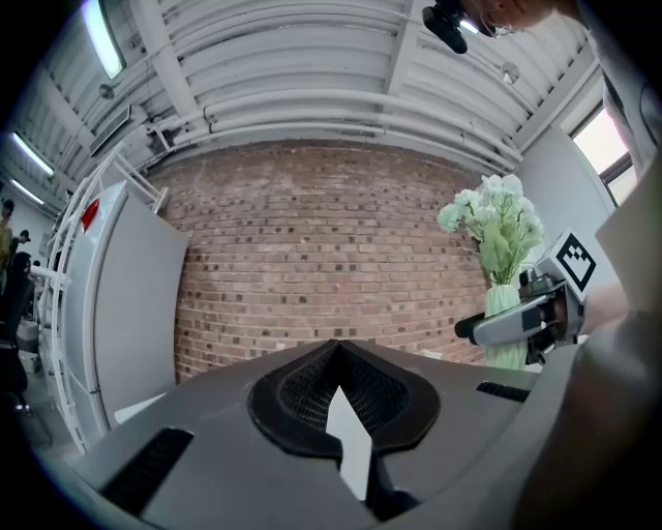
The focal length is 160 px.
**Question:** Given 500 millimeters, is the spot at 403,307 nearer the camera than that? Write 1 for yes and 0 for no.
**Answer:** 0

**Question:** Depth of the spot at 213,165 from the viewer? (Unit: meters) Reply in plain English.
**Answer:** From the viewpoint of this photo, the spot at 213,165 is 1.060 meters away.

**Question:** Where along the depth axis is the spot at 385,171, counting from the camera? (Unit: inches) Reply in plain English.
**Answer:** From the lens, the spot at 385,171 is about 43.5 inches away.

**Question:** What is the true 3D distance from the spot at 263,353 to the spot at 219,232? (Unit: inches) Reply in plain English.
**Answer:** The estimated distance from the spot at 219,232 to the spot at 263,353 is 31.1 inches.

